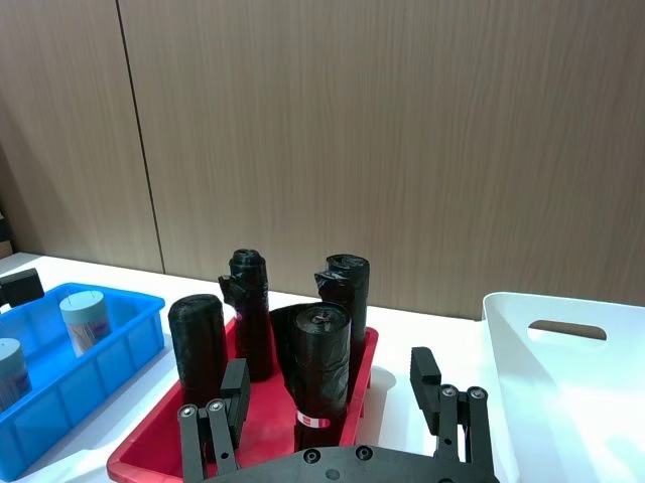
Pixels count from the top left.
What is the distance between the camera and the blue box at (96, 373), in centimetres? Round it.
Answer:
Around 43 cm
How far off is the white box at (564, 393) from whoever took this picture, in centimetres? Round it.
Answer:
Around 45 cm
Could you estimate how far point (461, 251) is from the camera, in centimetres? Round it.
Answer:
Around 58 cm
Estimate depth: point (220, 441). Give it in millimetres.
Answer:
Around 124 mm
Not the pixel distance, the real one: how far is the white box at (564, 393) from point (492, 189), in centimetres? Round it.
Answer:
Around 26 cm
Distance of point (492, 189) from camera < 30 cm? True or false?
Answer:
False
